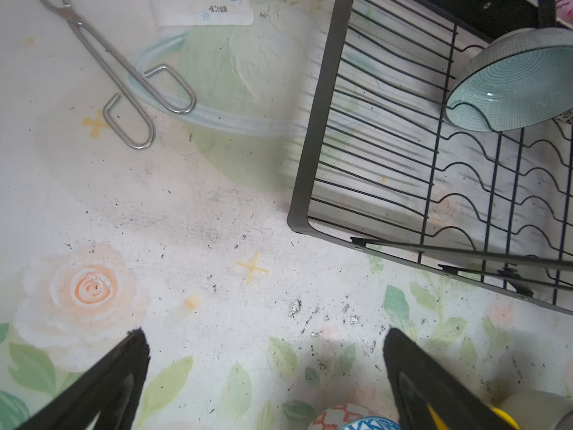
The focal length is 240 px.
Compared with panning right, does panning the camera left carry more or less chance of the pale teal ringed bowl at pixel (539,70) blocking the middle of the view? Less.
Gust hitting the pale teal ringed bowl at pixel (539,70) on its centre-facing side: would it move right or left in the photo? Right.
